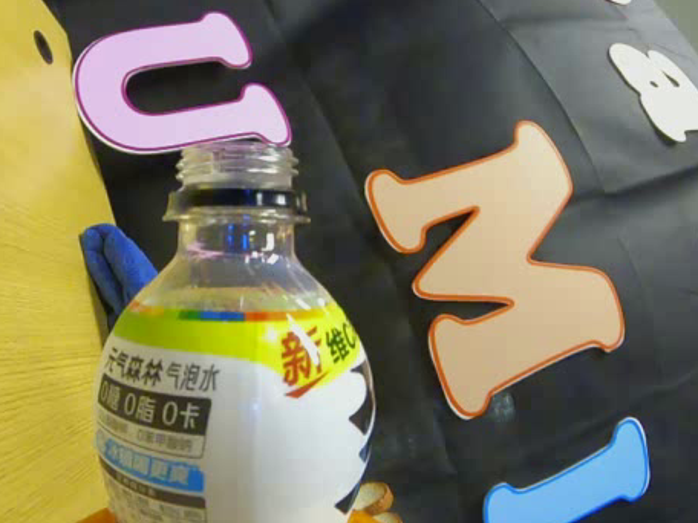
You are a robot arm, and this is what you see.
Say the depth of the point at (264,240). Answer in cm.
9.9

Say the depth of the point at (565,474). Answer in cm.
59.1

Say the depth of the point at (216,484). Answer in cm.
7.2

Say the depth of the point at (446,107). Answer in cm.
72.1

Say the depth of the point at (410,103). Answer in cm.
71.5

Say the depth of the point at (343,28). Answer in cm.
74.6

